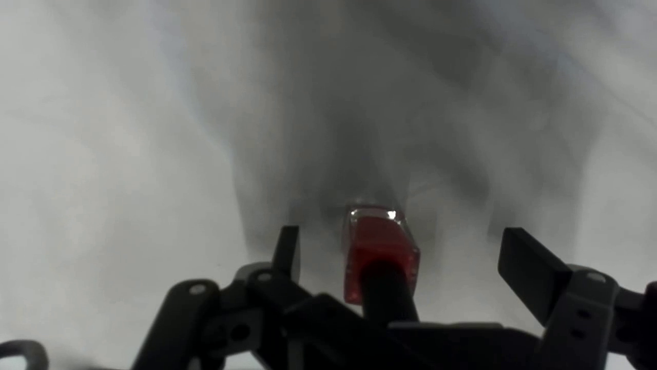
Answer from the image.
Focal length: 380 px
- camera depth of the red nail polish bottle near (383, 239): 14.9 centimetres
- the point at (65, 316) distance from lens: 20.0 centimetres
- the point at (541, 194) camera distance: 17.4 centimetres
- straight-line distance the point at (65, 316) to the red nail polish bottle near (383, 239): 17.5 centimetres
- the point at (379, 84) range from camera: 16.0 centimetres
